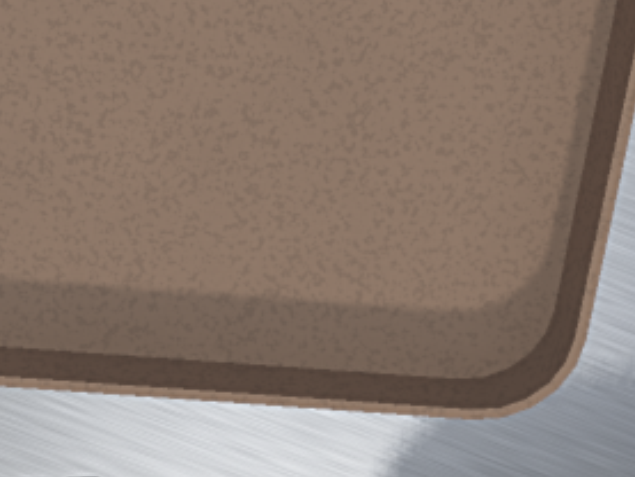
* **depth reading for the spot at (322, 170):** 0.271 m.
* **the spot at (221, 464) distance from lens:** 0.295 m.
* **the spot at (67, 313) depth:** 0.274 m.
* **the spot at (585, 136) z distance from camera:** 0.276 m.
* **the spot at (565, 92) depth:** 0.272 m.
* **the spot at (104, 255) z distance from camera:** 0.271 m.
